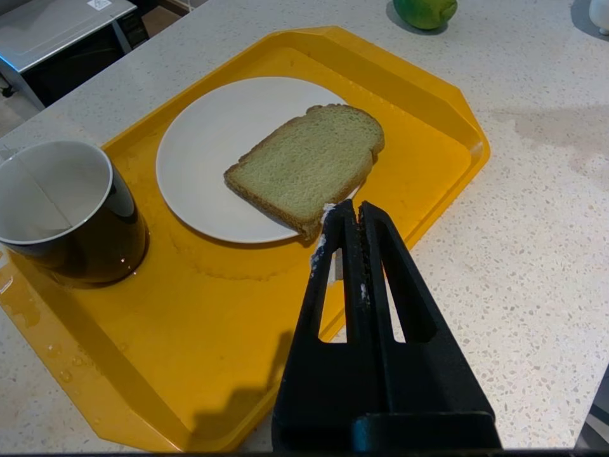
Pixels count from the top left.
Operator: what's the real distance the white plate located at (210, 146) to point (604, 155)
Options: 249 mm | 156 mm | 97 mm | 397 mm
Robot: 397 mm
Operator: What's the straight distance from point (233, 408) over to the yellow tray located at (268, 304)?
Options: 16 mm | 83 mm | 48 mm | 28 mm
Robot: 83 mm
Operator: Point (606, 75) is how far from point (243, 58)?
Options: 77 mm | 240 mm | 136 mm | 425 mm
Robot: 425 mm
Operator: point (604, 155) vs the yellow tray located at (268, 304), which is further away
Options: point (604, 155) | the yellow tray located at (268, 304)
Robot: point (604, 155)
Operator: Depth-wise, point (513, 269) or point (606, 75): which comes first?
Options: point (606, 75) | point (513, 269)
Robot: point (513, 269)
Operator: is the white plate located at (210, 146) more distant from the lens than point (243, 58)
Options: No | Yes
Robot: No
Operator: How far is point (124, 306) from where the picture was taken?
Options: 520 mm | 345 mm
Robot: 345 mm
